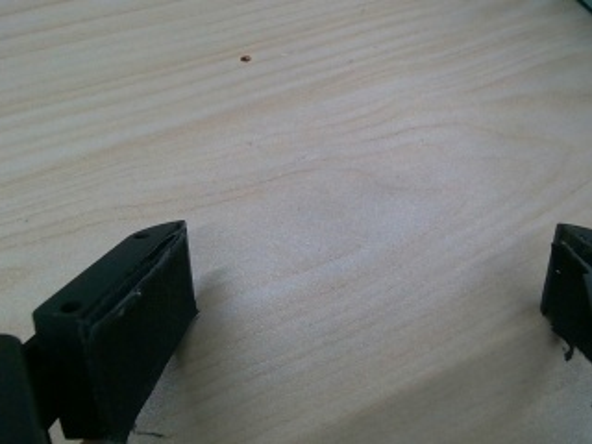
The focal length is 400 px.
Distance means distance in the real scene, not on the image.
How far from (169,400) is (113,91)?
0.405 ft

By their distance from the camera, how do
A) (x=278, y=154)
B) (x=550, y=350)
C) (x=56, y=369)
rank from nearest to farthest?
(x=56, y=369)
(x=550, y=350)
(x=278, y=154)

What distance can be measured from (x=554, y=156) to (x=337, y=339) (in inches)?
4.44

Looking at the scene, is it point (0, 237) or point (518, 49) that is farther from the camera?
point (518, 49)

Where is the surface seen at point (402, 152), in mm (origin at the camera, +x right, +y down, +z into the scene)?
(42, -27, 153)

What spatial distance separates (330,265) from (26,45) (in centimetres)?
16.5

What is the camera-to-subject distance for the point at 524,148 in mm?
152

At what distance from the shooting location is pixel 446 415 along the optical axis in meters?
0.113

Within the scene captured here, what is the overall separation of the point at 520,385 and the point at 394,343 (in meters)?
0.040

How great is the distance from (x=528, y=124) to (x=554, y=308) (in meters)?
0.093

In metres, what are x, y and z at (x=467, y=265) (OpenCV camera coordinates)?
(0.059, 0.015, 0.133)

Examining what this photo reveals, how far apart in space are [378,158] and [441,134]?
2.9cm

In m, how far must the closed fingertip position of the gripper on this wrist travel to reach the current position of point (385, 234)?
0.030

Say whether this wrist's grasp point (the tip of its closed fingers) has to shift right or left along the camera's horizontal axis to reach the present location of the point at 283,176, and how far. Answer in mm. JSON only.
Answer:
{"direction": "left", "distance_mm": 25}

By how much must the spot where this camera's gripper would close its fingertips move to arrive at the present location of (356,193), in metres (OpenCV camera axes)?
(0.002, -0.017, 0.035)

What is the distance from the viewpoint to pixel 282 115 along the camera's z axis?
0.163 meters

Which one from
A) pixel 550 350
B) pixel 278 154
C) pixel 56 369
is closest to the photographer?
pixel 56 369

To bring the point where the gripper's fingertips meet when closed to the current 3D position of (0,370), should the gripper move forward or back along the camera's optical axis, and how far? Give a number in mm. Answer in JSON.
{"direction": "back", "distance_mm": 50}

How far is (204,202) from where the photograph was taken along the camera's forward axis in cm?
14.7

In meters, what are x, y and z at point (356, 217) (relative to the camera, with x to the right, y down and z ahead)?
(0.022, -0.002, 0.142)

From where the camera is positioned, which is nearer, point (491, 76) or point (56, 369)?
point (56, 369)

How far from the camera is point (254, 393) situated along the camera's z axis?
0.119 m

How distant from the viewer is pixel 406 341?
12.3cm

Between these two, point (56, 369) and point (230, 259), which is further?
point (230, 259)

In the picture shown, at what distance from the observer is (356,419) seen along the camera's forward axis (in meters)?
0.114

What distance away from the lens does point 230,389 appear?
120 mm

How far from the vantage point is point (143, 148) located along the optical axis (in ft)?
0.518
